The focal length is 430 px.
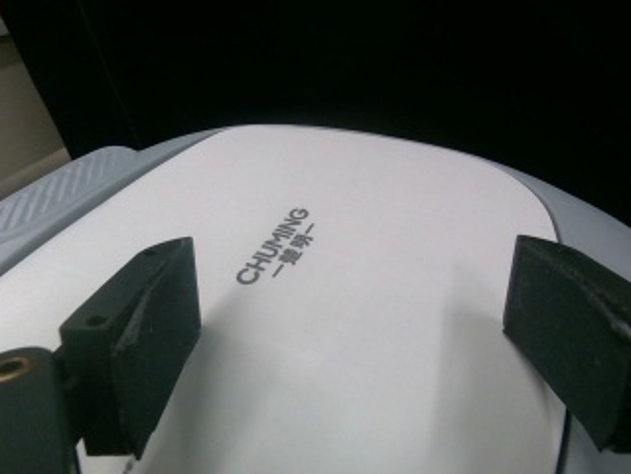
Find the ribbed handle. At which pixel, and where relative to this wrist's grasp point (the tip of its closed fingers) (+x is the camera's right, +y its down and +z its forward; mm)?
[50, 198], offset (-105, -22, 40)

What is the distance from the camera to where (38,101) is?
1.552m

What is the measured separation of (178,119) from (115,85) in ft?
0.733

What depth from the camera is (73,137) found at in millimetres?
1358

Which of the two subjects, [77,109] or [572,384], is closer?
[572,384]

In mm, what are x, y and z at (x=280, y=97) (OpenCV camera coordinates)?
(-99, -399, 1227)

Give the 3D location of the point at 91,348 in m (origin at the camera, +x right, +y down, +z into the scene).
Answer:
(-0.033, 0.017, 0.063)

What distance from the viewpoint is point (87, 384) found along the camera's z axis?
0.064 metres

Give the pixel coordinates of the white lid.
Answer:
[367, 297]

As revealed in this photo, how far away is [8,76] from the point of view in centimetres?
143.6

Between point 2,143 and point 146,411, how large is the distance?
1.798 meters

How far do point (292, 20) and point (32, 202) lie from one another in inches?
42.15

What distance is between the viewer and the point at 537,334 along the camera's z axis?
0.086m

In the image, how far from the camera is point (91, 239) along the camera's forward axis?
0.133 m

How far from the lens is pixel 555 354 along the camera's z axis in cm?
8.1

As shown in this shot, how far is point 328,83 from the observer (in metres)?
1.118

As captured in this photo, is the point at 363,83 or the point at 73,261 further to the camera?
the point at 363,83

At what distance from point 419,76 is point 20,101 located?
1384 millimetres
